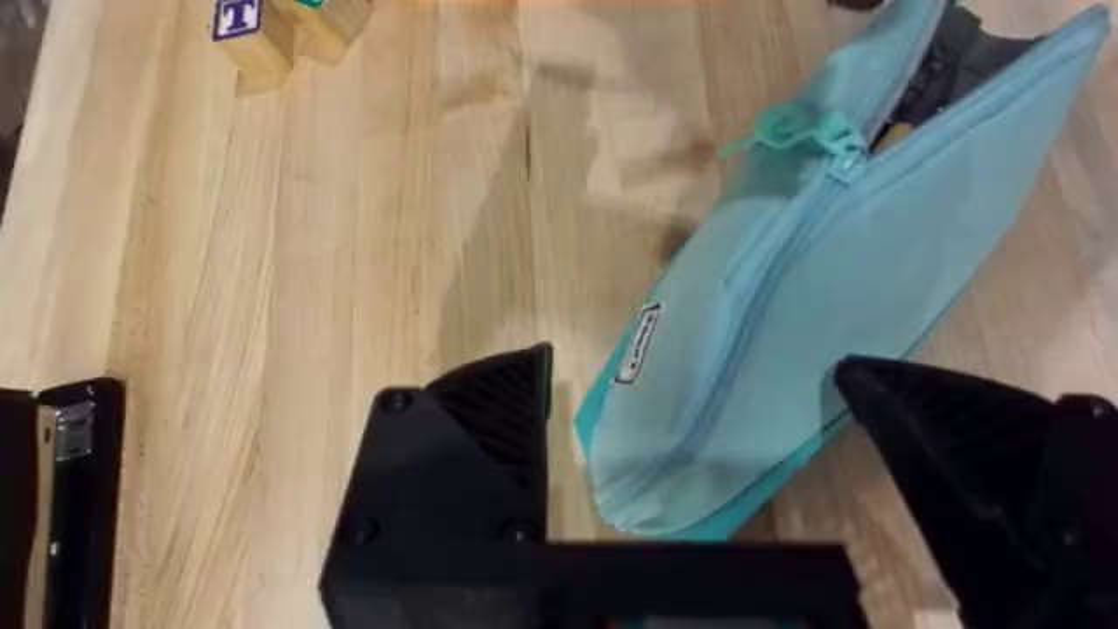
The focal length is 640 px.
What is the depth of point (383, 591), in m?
0.095
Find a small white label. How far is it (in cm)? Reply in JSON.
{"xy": [650, 313], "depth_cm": 23.8}
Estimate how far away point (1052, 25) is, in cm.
29.1
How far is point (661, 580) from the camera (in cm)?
9.0
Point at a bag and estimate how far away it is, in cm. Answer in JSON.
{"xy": [821, 269], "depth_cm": 19.7}
